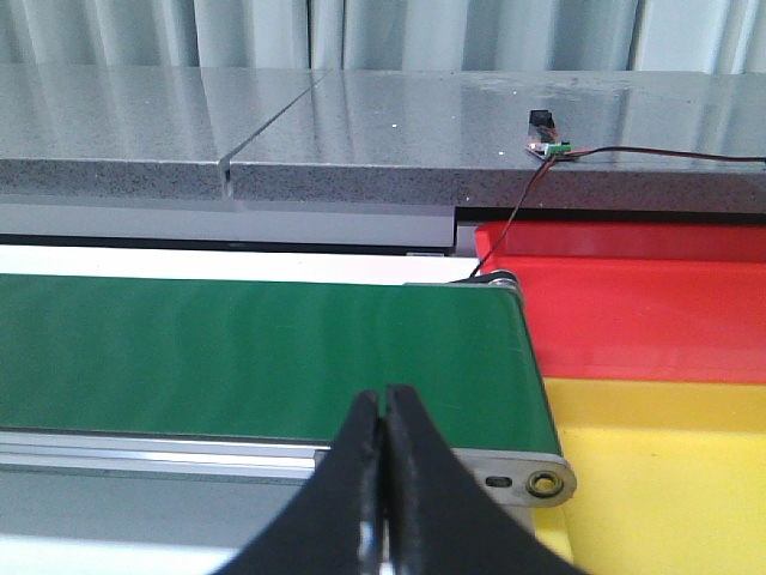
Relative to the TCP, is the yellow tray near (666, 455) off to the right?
Yes.

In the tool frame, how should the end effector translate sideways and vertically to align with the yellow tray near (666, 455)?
Right 164 millimetres; down 151 millimetres.

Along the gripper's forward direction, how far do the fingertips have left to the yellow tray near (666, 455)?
192 millimetres.

